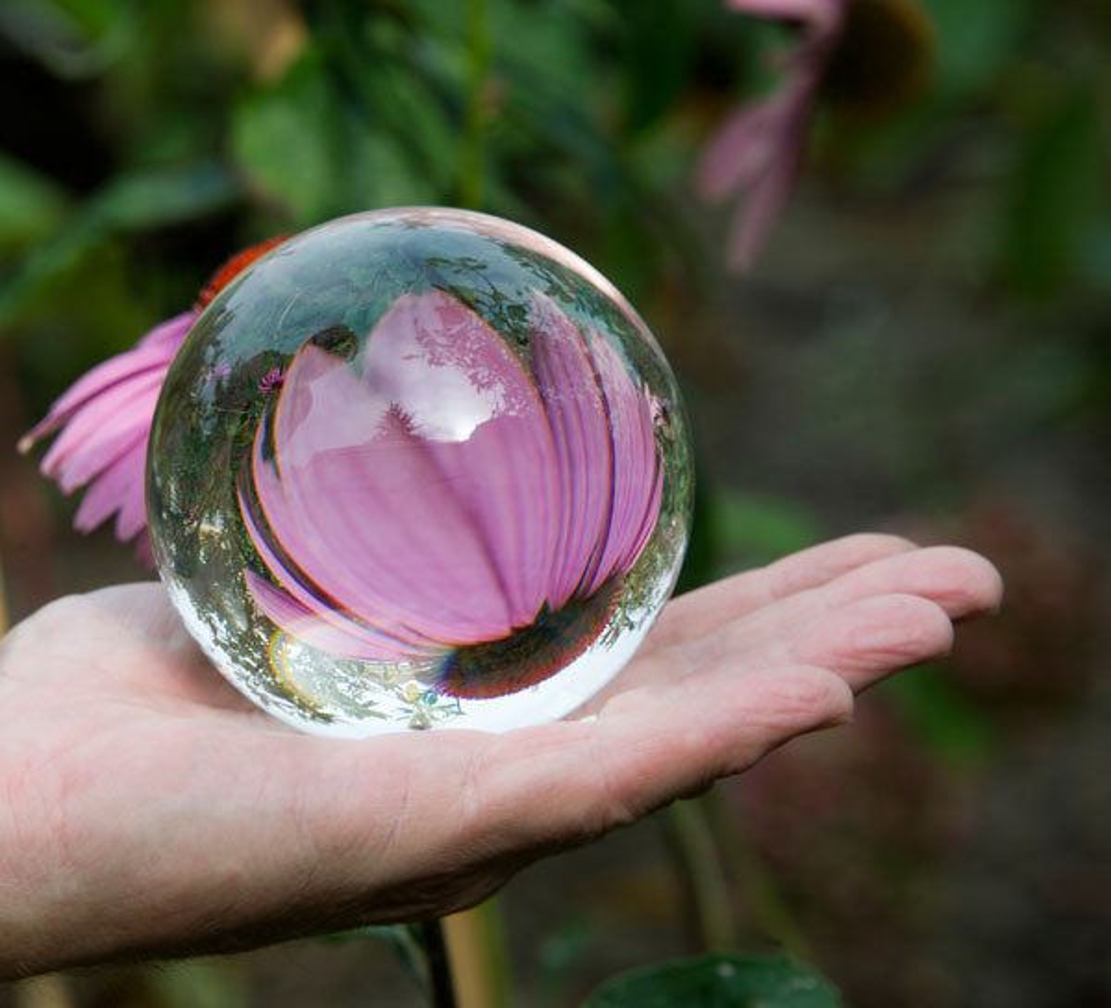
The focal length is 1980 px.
Checking the crystal ball against point [65, 614], the one with less depth is the crystal ball.
The z-distance from the camera to point [552, 421] is 290 millimetres.
The range from the camera to point [563, 640] is 295 millimetres.
From the viewpoint of this photo, point [526, 667] is 295 millimetres away.
The vector from point [526, 667] to the crystal ball at [417, 478] has a length of 33 millimetres.
